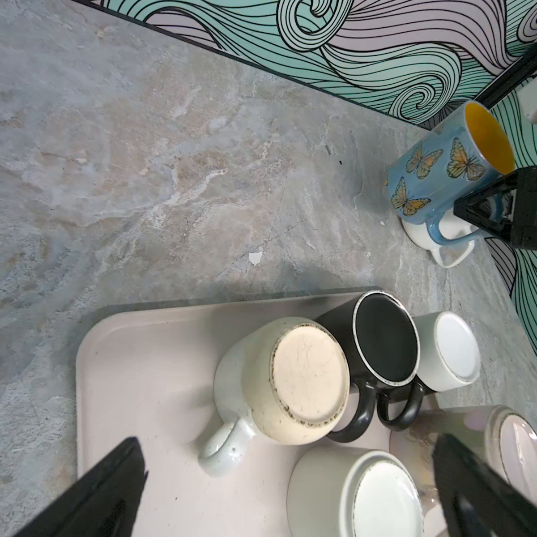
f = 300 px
**Question:** To point the jaws dead-on at the white mug at (351, 489), how much should they move horizontally and vertically in the gripper's own frame in centimetres? Roughly is fine.
**Answer:** Needs 5 centimeters to the right and 14 centimeters down to point at the white mug at (351, 489).

**Question:** How far from the tips of my gripper is the blue butterfly mug at (462, 155) in centimetres? Roughly is fine.
**Answer:** Distance is 33 centimeters.

**Question:** Is the beige tray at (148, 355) still farther away than 20 centimeters along the line the tool tip is pointing? (yes/no)
**Answer:** No.

**Question:** How far from the camera would you say the white mug at (351, 489) is in centimetres? Roughly is fine.
**Answer:** Roughly 22 centimeters from the viewpoint.

**Question:** L/R offset to the beige tray from the tips in centimetres? Roughly is fine.
**Answer:** About 11 centimeters to the left, I think.

